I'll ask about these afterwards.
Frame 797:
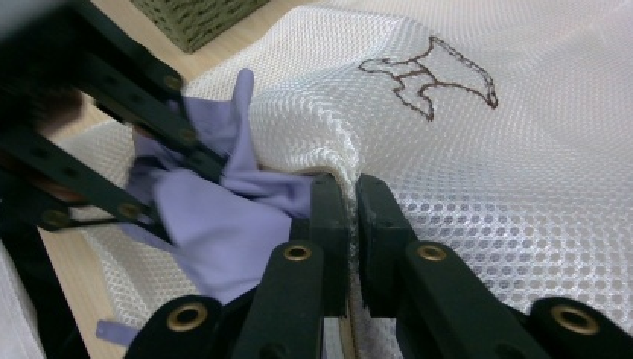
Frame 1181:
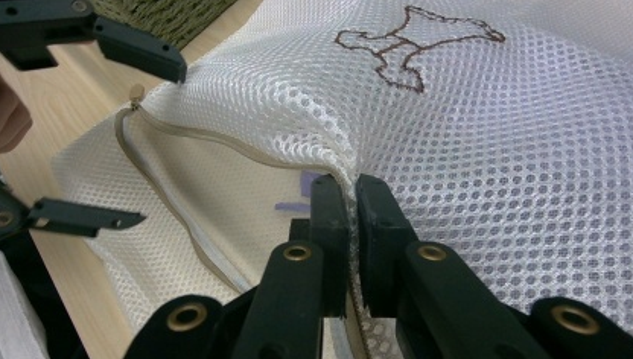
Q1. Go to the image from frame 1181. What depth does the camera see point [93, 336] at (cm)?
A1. approx. 21.3cm

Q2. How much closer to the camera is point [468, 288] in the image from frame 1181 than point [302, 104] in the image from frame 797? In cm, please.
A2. 6.6cm

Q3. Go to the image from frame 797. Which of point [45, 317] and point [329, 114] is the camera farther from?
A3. point [45, 317]

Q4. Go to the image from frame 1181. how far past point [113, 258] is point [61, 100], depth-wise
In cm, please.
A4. approx. 11.3cm

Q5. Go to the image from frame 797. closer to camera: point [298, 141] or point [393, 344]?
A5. point [393, 344]

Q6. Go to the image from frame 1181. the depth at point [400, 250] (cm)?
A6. approx. 7.7cm

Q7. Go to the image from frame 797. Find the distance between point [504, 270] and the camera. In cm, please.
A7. approx. 9.6cm

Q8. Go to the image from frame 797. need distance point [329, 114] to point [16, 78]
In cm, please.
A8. approx. 11.0cm

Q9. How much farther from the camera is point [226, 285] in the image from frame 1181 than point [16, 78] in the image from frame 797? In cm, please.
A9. 8.6cm

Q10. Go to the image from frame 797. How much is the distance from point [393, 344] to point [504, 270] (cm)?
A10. approx. 4.0cm

